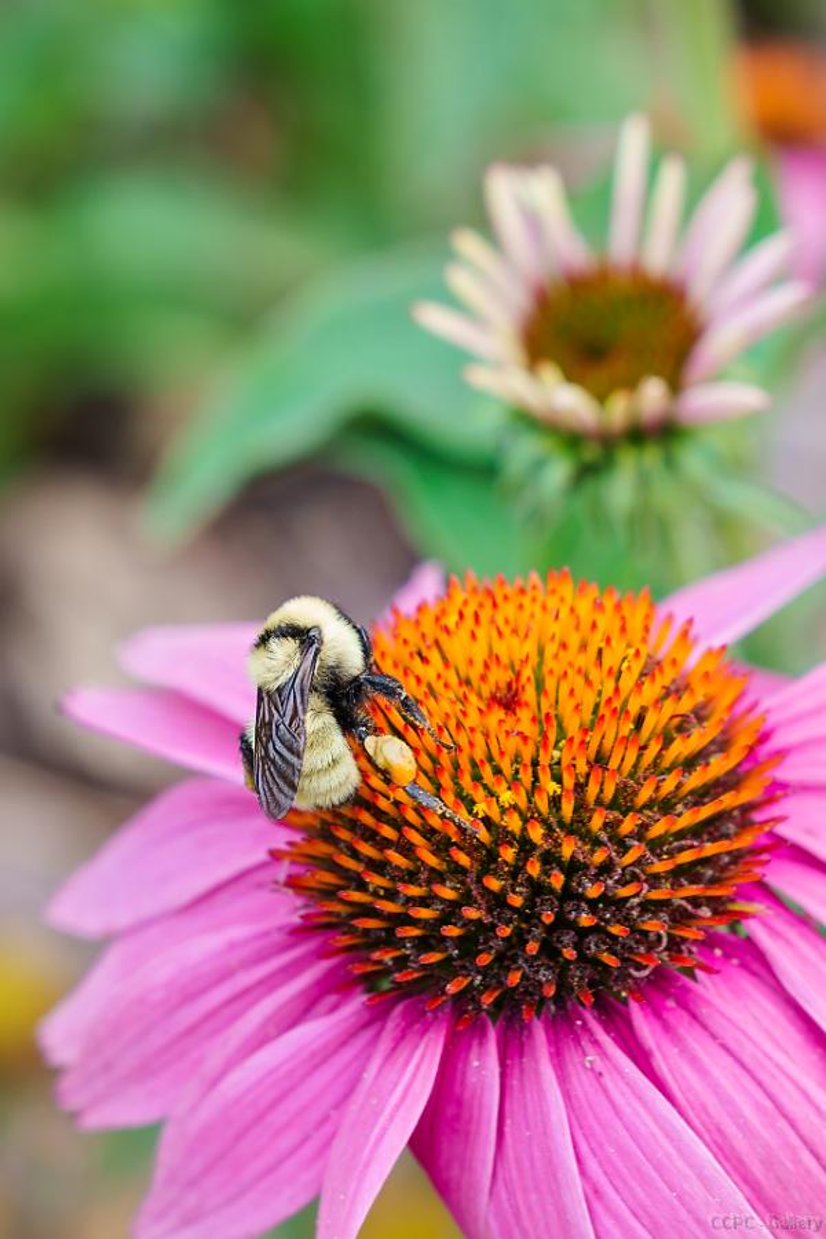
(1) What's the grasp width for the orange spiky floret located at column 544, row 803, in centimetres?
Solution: About 3.4 cm.
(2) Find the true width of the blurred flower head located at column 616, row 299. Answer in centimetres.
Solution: About 3.5 cm across.
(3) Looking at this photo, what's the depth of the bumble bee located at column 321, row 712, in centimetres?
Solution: Close to 18.6 cm.
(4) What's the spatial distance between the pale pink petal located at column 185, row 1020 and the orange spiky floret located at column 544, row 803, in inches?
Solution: ~1.3 in
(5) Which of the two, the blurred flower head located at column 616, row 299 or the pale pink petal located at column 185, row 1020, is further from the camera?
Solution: My answer is the blurred flower head.
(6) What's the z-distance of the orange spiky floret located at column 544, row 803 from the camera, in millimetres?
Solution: Approximately 179 mm.
